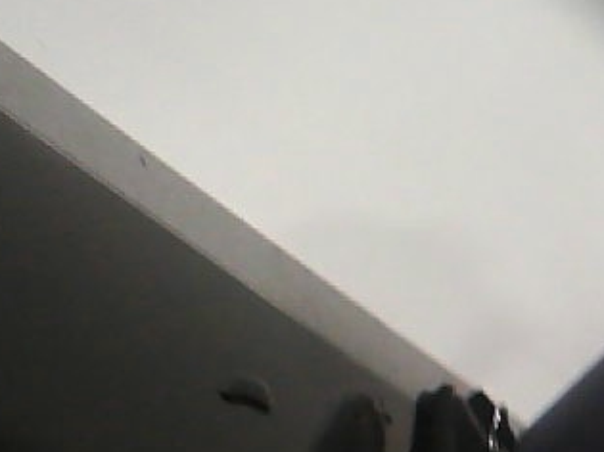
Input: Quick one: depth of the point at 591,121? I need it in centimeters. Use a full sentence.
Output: The point at 591,121 sits 56.8 centimeters from the camera.
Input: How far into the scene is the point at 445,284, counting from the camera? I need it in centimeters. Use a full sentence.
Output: From the viewpoint of this photo, the point at 445,284 is 61.2 centimeters away.
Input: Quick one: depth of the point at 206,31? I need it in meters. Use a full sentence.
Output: The estimated depth of the point at 206,31 from the camera is 0.559 meters.
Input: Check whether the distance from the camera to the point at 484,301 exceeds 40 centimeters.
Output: Yes.
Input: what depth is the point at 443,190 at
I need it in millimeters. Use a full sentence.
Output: In camera coordinates, the point at 443,190 has a depth of 588 millimeters.
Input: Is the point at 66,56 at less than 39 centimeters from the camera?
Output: No.
